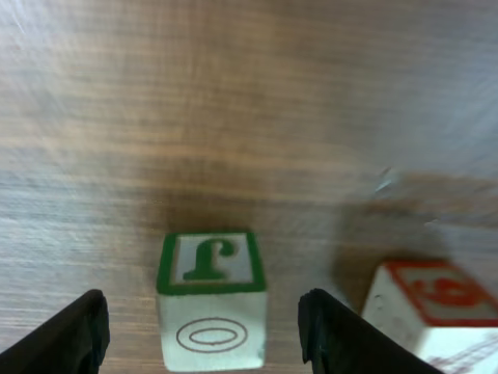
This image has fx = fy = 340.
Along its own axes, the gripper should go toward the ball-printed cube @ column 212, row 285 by 0.2 centimeters to the right and 0.9 centimeters up.
